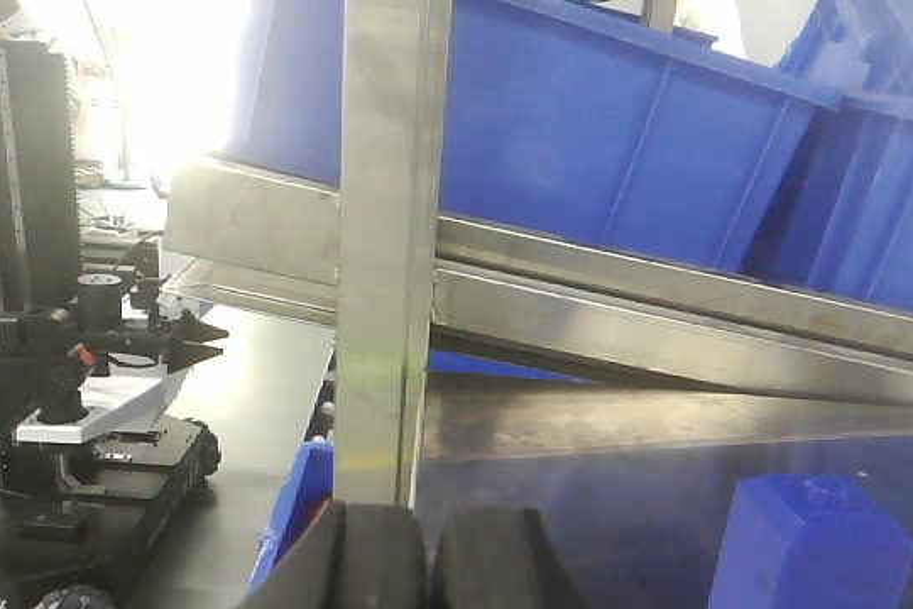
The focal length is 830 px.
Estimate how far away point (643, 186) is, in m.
0.633
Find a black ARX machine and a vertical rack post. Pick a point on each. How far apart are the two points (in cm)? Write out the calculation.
Black ARX machine: pixel (58, 440), depth ~ 124.2 cm
Vertical rack post: pixel (386, 254), depth ~ 54.4 cm
Gap across the image ~ 53.4 cm
Depth gap = 124.2 - 54.4 = 69.8 cm
Total distance = sqrt(gap across the image**2 + depth gap**2) = sqrt(53.4**2 + 69.8**2) = 87.9 cm
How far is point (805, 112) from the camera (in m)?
0.619
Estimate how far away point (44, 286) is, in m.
1.475
